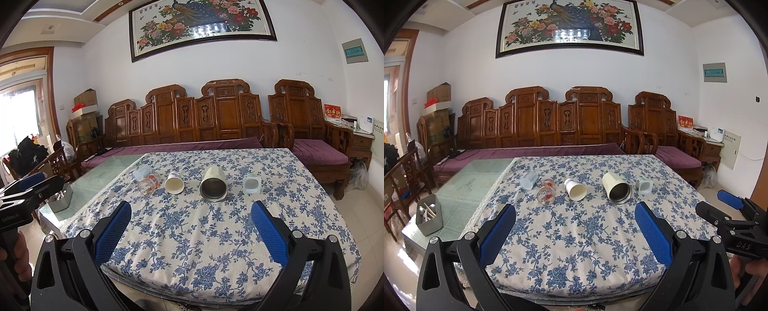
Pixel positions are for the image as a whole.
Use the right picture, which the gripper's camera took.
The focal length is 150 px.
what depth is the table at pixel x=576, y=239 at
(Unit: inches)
Around 15.0 inches

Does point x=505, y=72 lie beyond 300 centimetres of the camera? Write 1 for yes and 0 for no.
0

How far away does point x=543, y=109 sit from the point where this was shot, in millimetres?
Around 1526 millimetres

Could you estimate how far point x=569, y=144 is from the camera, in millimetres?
Around 1594 millimetres

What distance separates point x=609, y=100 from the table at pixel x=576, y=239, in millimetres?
Around 1507 millimetres

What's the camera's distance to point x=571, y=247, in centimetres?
Around 35.4 centimetres

